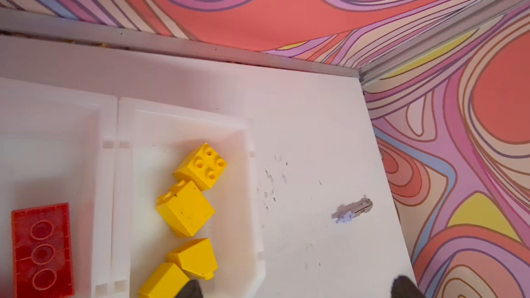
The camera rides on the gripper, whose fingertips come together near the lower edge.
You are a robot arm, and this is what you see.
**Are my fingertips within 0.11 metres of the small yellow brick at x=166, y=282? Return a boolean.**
False

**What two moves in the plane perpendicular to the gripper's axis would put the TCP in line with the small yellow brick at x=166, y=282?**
Left by 0.107 metres, down by 0.124 metres

